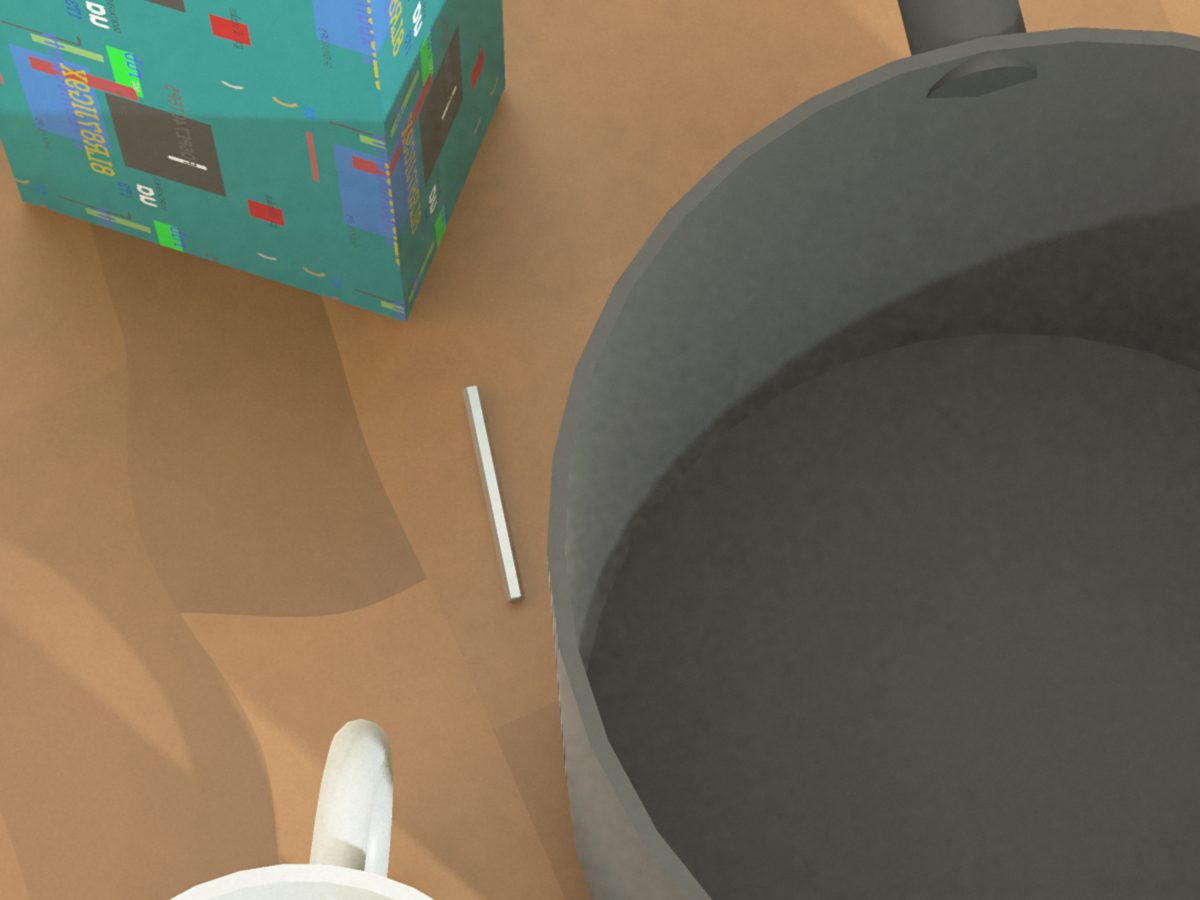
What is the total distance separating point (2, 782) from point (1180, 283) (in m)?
0.26

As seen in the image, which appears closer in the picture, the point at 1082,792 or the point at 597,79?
the point at 1082,792

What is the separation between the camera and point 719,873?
0.56m

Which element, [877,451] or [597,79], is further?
[597,79]

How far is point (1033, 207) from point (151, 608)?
0.20 meters

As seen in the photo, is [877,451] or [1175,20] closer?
[877,451]

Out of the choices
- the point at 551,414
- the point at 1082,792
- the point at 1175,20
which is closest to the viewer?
the point at 1082,792

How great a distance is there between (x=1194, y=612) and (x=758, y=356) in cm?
10.5

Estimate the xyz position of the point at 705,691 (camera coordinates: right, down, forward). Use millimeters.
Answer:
(22, 49, 574)

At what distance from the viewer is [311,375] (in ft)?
1.99

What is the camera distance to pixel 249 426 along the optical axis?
0.60 metres

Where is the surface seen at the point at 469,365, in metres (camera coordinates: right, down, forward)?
(-0.028, -0.018, 0.609)

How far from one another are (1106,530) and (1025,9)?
13.3cm

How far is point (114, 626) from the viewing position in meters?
0.58

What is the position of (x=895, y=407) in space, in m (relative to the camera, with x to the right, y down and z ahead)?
(0.063, -0.009, 0.602)

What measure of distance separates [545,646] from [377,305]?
86 millimetres

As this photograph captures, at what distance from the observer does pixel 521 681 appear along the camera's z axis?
579 millimetres

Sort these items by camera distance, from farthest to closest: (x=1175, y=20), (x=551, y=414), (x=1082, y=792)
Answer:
1. (x=1175, y=20)
2. (x=551, y=414)
3. (x=1082, y=792)

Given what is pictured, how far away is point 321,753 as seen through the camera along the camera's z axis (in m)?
0.57

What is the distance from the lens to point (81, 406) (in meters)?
0.60

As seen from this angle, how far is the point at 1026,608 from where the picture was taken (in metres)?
0.58

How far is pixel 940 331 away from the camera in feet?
1.99

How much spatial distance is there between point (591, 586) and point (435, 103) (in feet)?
0.35
